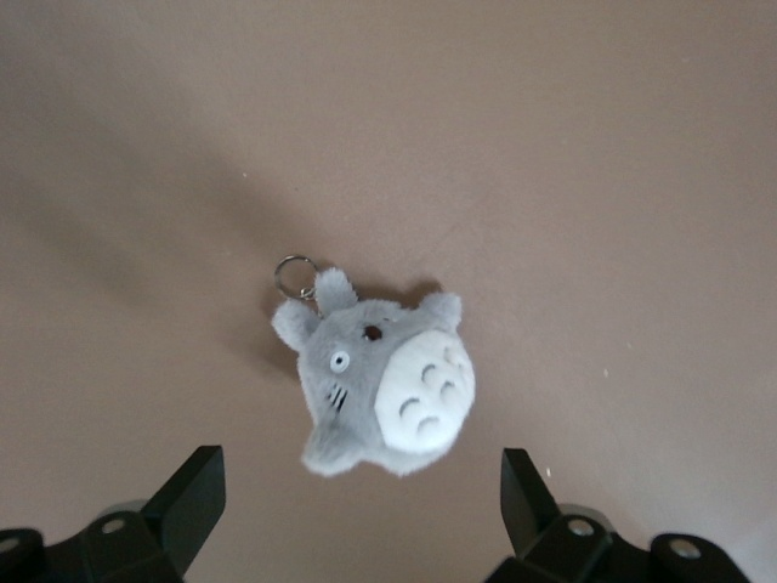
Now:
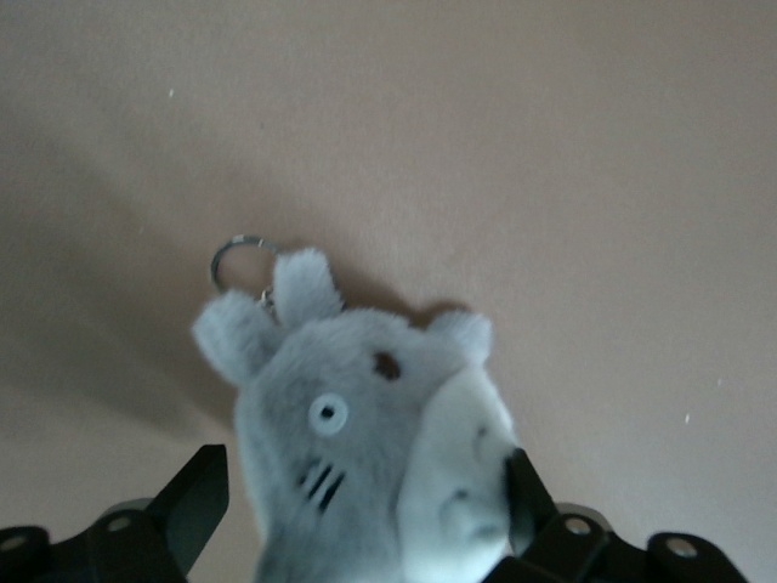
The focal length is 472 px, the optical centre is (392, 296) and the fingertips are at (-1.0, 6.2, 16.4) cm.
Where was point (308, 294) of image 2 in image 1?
[334, 295]
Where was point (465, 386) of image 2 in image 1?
[421, 341]
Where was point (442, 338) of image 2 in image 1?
[424, 312]
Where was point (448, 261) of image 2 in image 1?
[425, 262]
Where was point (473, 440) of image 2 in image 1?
[422, 371]
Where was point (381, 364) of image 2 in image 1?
[367, 333]
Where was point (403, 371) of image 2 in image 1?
[382, 335]
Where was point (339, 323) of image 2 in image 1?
[349, 311]
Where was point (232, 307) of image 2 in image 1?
[289, 309]
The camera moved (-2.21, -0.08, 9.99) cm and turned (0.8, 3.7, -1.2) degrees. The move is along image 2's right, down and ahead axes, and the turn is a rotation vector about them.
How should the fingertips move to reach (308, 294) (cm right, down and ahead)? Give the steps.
Same point in image 1: (334, 295)
Lens distortion: small
Without the rotation = (334, 295) rotated by (-0.8, -3.7, 1.2) degrees = (303, 300)
Shift in y = 300 - 294 = 6 px, too small to triangulate
Depth by eye ≈ 15.3 cm
Right of the camera = (x - centre x) · depth / focal length = (308 - 392) · 15.3 / 472 = -2.7 cm
Down from the camera = (y - centre y) · depth / focal length = (294 - 296) · 15.3 / 472 = -0.1 cm
From the fingertips = (right, down, depth) - fingertips = (-2.7, -0.1, 15.3) - (-1.0, 6.2, 16.4) = (-1.7, -6.3, -1.1) cm
If I closed now, would that point be between the fingertips? no
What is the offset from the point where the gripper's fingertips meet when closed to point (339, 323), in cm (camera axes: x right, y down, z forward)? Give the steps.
Same point in image 1: (349, 311)
Lens distortion: small
Without the rotation = (349, 311) rotated by (-0.8, -3.7, 1.2) degrees = (318, 317)
Shift in x = 318 - 339 = -21 px
Pixels from centre = 318 - 392 = -74 px
Depth = (focal length · move right - pixels from centre · move ahead) / shift = (472 · (-2.21) - (-74) · 9.99) / (-21) = (-1043.12 - (-739.26)) / (-21) = -303.86 / (-21) = 14.5 cm
Right of the camera = (x - centre x) · depth / focal length = (339 - 392) · 14.5 / 472 = -1.6 cm
Down from the camera = (y - centre y) · depth / focal length = (323 - 296) · 14.5 / 472 = 0.8 cm
From the fingertips = (right, down, depth) - fingertips = (-1.6, 0.8, 14.5) - (-1.0, 6.2, 16.4) = (-0.6, -5.4, -1.9) cm
If I closed now, would that point be between the fingertips? no
